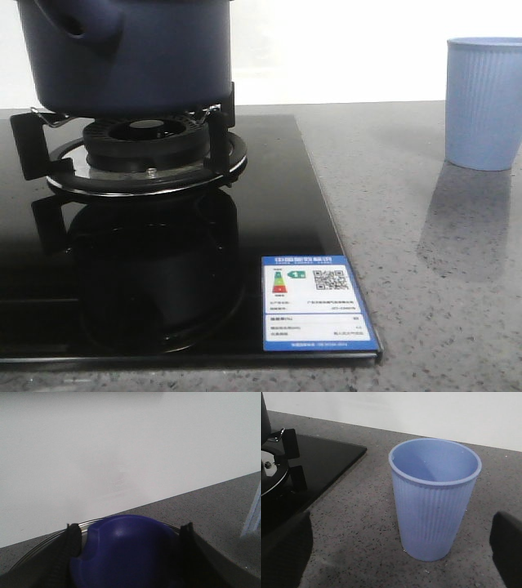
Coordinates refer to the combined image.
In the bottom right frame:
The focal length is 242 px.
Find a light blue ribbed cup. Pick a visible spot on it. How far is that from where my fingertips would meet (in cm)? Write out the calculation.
Where the fingertips would meet: pixel (406, 529), depth ≈ 11.7 cm
Light blue ribbed cup: pixel (434, 499), depth ≈ 19.2 cm
Ahead = object depth - fingertip depth = 19.2 - 11.7 = 7.5 cm
Right of the fingertips ≈ 2.3 cm
Down from the fingertips ≈ -0.4 cm
Distance = sqrt(ahead^2 + right^2 + down^2) = sqrt(7.5^2 + 2.3^2 + (-0.4)^2) = 7.9 cm
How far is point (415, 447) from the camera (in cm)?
24.7
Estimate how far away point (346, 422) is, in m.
0.559
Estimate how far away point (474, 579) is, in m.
0.234
